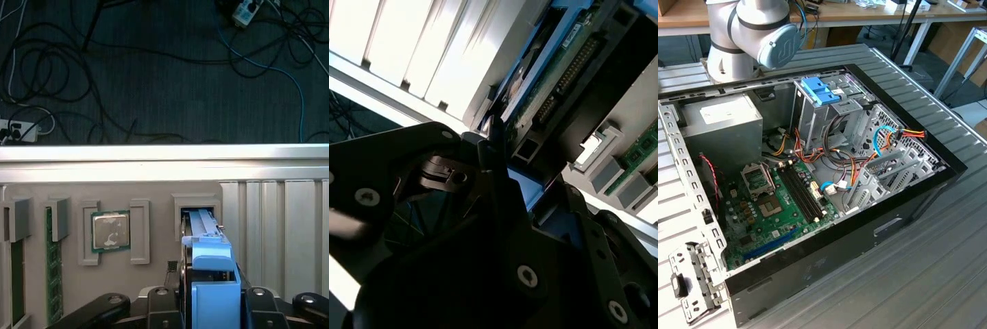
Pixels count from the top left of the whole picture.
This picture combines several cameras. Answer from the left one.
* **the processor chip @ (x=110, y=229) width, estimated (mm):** 34
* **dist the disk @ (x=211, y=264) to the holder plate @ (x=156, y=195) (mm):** 152
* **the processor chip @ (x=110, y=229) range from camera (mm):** 251
